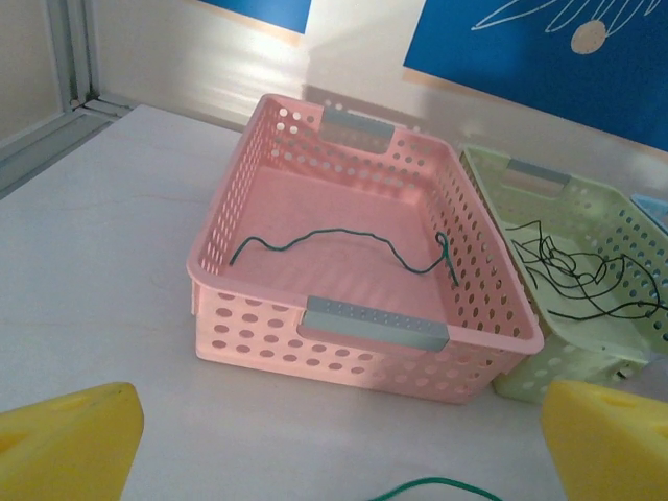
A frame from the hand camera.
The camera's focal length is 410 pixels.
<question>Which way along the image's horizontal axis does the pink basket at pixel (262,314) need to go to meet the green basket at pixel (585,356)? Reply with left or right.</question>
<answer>right</answer>
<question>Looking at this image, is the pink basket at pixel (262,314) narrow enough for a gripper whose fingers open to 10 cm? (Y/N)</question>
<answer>N</answer>
